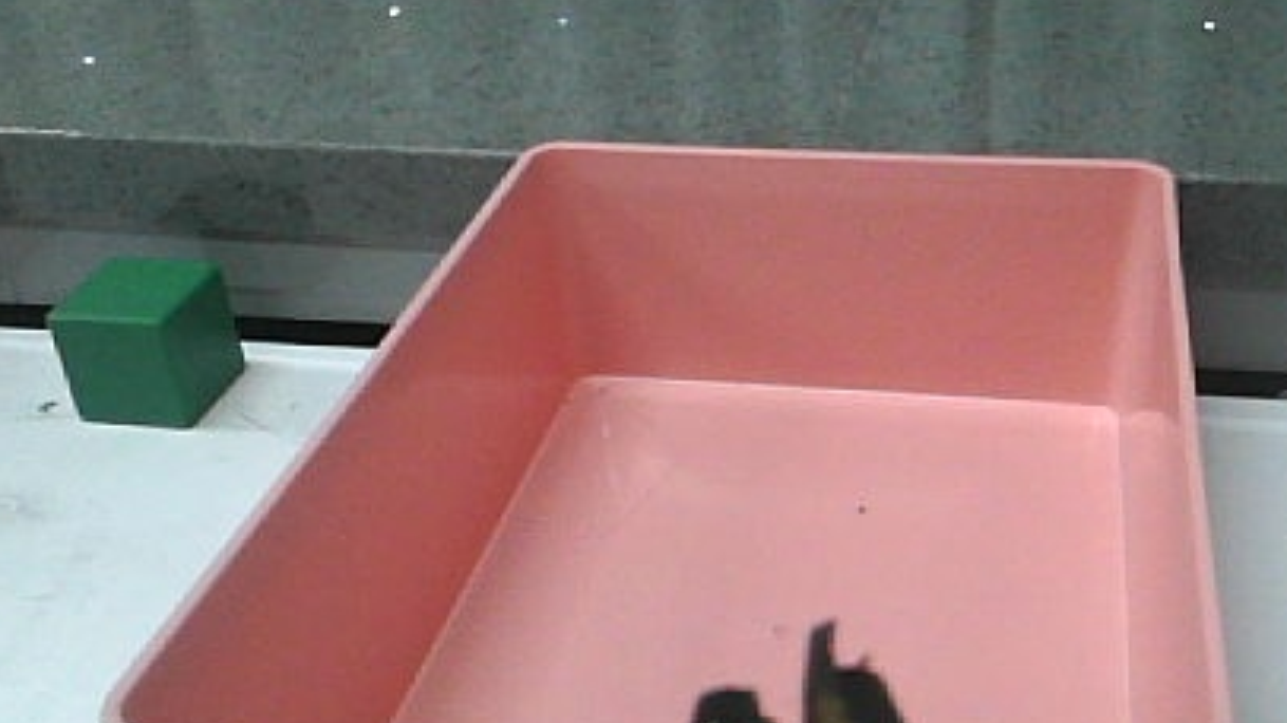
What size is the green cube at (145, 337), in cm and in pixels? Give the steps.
Actual size ≈ 7.4 cm
Endpoints: (122, 257), (171, 428)
Apparent size = √((171 - 122)² + (428 - 257)²) = 178 px
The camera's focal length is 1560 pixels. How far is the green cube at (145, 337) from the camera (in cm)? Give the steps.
Distance = focal length × actual size / apparent size = 1560 × 7.4 / 178 = 64.9 cm
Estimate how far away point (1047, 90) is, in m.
0.648
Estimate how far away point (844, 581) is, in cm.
51.7
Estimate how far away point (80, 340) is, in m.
0.606
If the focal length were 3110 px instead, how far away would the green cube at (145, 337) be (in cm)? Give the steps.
Distance = focal length × actual size / apparent size = 3110 × 7.4 / 178 = 129.3 cm
